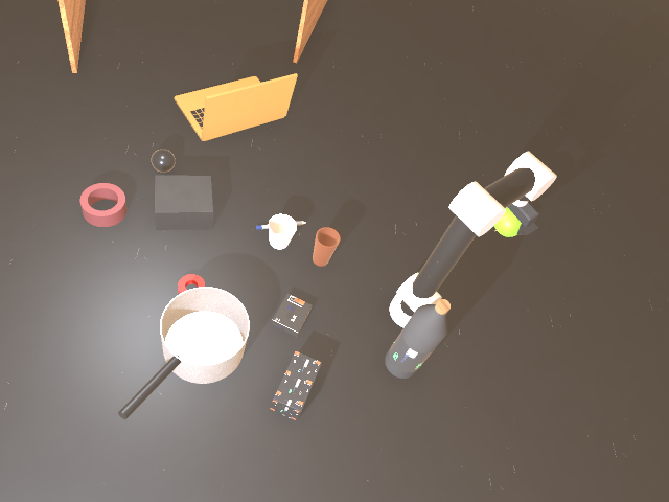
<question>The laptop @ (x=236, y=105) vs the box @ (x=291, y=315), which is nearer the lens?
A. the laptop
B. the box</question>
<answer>B.</answer>
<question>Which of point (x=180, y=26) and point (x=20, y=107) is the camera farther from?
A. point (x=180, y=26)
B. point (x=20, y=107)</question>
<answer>A.</answer>
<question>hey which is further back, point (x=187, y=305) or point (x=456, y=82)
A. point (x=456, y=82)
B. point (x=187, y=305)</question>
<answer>A.</answer>
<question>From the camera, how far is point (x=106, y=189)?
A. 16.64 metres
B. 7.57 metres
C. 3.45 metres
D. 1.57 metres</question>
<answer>D.</answer>
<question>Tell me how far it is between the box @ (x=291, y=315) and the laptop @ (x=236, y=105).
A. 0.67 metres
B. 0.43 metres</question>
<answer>A.</answer>
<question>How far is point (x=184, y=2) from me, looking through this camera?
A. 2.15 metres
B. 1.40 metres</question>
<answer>A.</answer>
